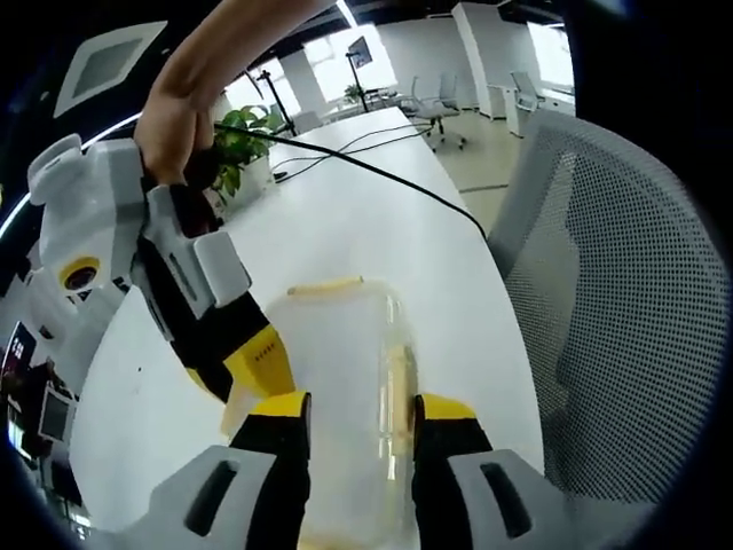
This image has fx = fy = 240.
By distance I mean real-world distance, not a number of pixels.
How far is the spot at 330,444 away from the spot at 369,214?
32.3 centimeters.
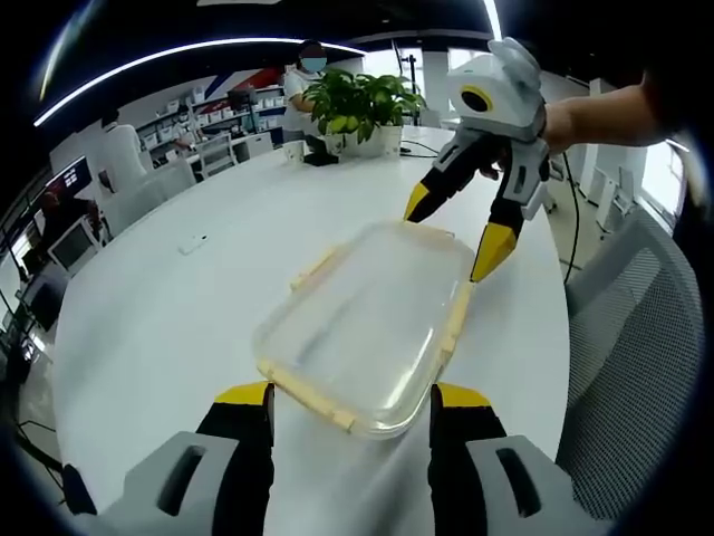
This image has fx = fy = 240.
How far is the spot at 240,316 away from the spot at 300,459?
16.4 centimeters.
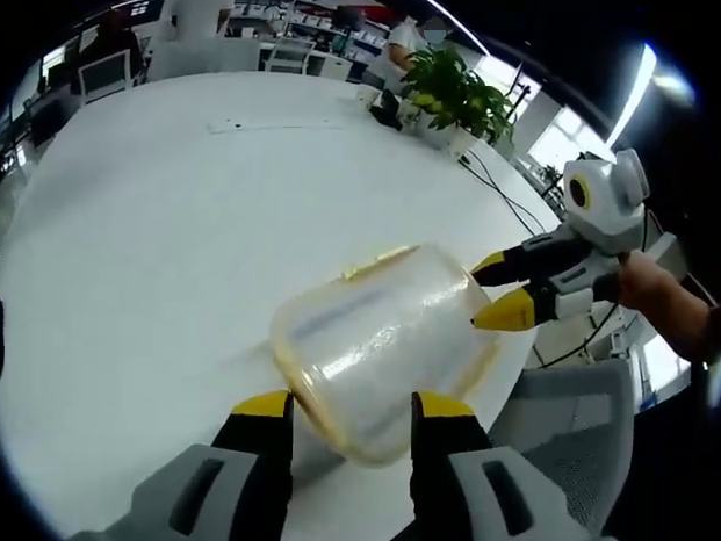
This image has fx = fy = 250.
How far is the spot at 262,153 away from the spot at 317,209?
14.2 centimeters.
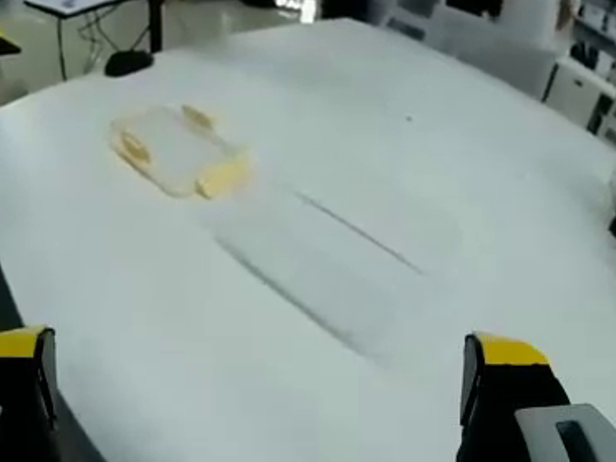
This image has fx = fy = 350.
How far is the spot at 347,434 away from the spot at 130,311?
18.6 centimeters.
